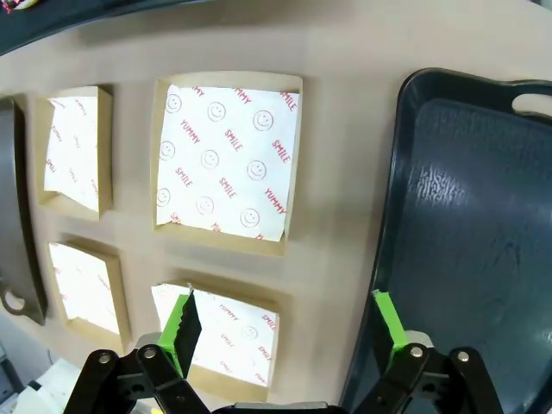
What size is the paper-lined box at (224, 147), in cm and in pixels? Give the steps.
Real size ≈ 15.7 cm
Edges: (217, 246), (230, 71)
Size in pixels = √((230 - 217)² + (246 - 71)²) = 175 px
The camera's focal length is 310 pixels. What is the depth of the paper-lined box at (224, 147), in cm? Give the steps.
Depth = focal length × real size / size in pixels = 310 × 15.7 / 175 = 27.8 cm
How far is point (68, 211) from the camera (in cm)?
32.3
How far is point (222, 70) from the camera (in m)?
0.25
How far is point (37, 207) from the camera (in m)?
0.37
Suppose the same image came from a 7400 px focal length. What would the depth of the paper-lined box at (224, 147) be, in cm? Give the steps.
Depth = focal length × real size / size in pixels = 7400 × 15.7 / 175 = 663.9 cm
